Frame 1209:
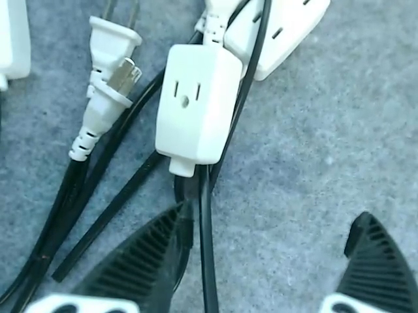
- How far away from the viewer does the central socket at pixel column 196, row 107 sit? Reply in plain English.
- The depth is 12.2 cm.
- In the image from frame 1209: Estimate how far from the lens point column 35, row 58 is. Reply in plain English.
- It's 15.0 cm away.
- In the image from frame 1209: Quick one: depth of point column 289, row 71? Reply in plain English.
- I'd estimate 15.4 cm.
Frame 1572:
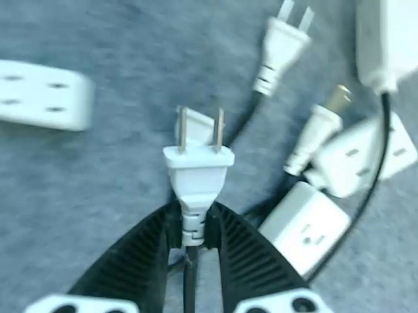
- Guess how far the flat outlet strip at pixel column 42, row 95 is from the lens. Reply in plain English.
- 14.3 cm, roughly.
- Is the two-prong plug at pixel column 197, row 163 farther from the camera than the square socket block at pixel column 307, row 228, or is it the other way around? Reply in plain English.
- It would be the square socket block.
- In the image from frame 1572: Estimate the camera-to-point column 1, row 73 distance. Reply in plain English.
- I'd say 14.2 cm.
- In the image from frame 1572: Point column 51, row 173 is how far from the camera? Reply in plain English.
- Around 16.4 cm.
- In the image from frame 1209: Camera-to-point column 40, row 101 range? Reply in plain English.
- Point column 40, row 101 sits about 14.8 cm away.
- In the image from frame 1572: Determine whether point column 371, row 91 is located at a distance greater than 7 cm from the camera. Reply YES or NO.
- YES
